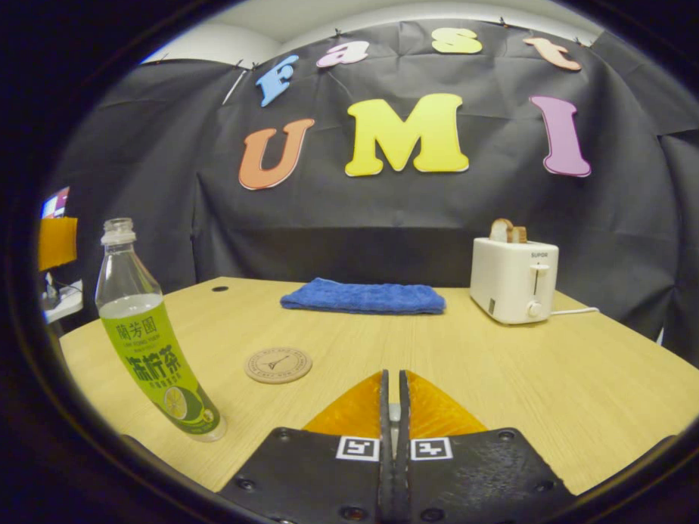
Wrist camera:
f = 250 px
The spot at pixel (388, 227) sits 0.634 m from the camera.
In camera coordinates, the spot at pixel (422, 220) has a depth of 0.599 m.
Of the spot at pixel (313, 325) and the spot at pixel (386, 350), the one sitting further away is the spot at pixel (313, 325).
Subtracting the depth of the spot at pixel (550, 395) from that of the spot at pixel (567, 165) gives 0.235 m.
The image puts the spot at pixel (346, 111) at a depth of 0.663 m.
